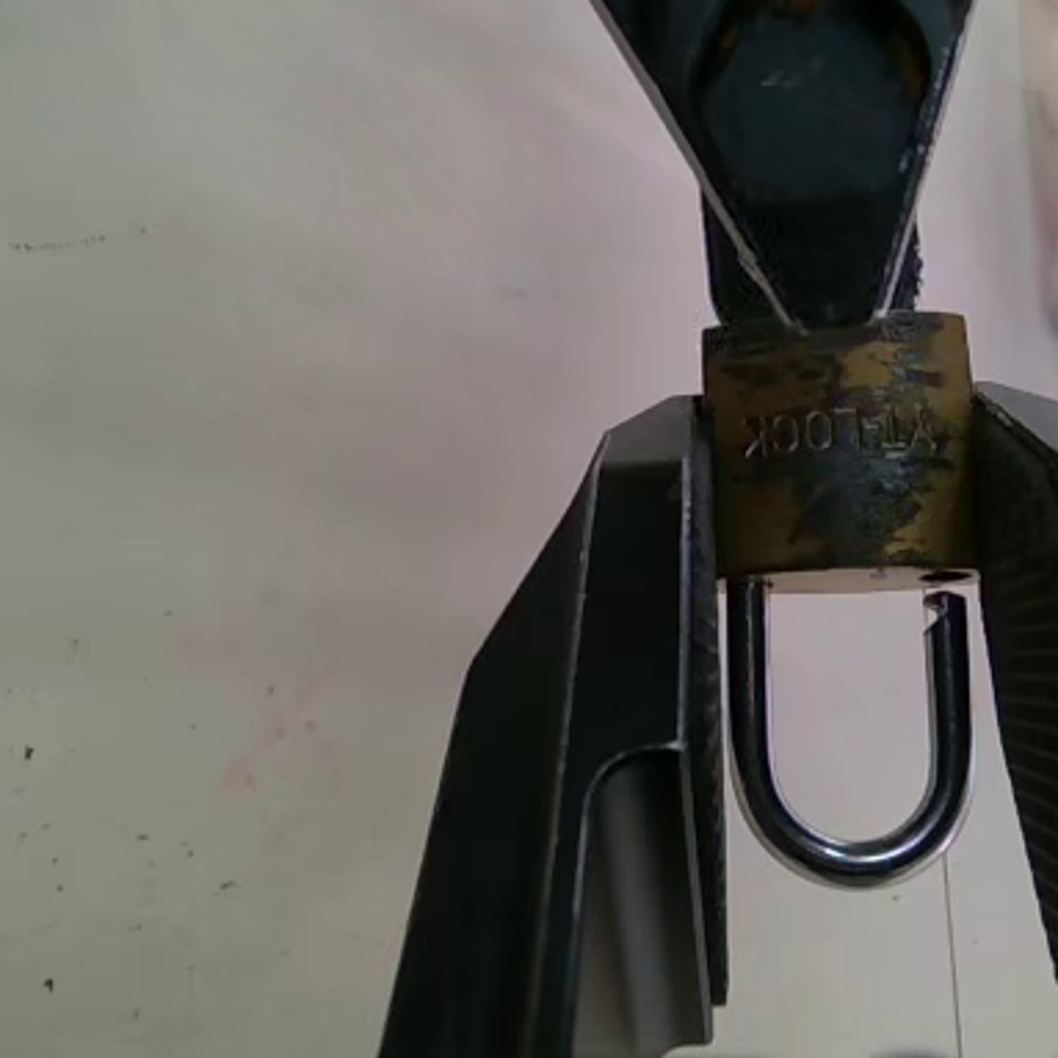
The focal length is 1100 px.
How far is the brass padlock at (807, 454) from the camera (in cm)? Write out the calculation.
Real size ≈ 2.1 cm
Edges: (716, 459), (970, 446)
Apparent size = sqrt((970 - 716)^2 + (459 - 446)^2) = 254 px
Distance from the camera = focal length * real size / apparent size = 1100 * 2.1 / 254 = 9.1 cm
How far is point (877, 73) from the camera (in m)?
0.086
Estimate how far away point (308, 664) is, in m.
0.175
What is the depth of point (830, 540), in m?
0.088
